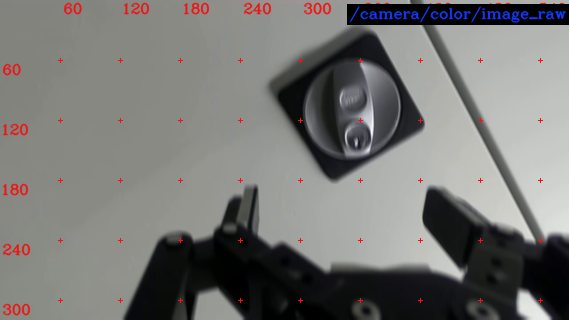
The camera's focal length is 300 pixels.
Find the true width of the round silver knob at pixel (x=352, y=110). around 7 centimetres
